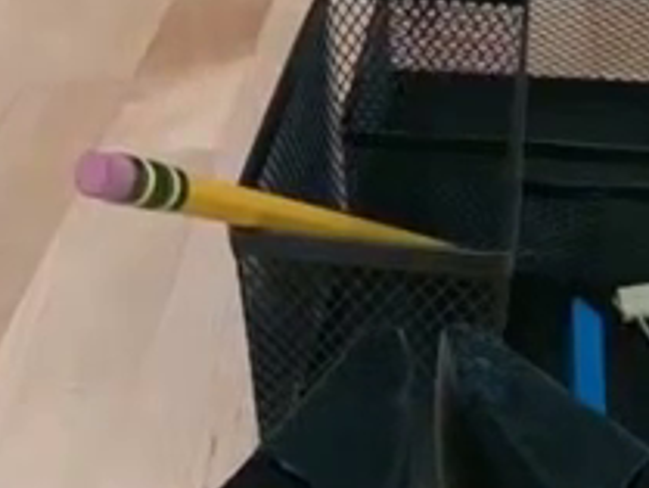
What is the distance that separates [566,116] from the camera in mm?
375

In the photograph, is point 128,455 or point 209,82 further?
point 209,82

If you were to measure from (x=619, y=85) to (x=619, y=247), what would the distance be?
0.345 ft

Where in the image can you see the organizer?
(510, 194)

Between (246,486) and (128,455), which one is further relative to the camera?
(128,455)

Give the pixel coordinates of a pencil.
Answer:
(243,206)

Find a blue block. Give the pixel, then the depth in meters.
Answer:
(585,355), 0.269 meters

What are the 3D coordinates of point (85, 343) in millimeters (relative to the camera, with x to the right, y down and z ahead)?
(-74, 30, 310)

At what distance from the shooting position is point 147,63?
0.43 meters

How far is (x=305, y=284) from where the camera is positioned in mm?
196

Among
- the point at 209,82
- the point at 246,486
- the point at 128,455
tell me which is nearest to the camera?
the point at 246,486

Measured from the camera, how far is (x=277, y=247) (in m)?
0.19

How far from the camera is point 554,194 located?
0.29 meters

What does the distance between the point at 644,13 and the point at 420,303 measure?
8.42 inches

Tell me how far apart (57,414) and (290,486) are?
23.4 centimetres

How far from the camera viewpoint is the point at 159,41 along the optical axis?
44.8cm

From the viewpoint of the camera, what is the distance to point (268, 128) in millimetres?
214

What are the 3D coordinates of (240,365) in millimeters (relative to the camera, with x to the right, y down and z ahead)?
(-25, 36, 299)

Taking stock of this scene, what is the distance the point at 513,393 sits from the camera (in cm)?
8.7
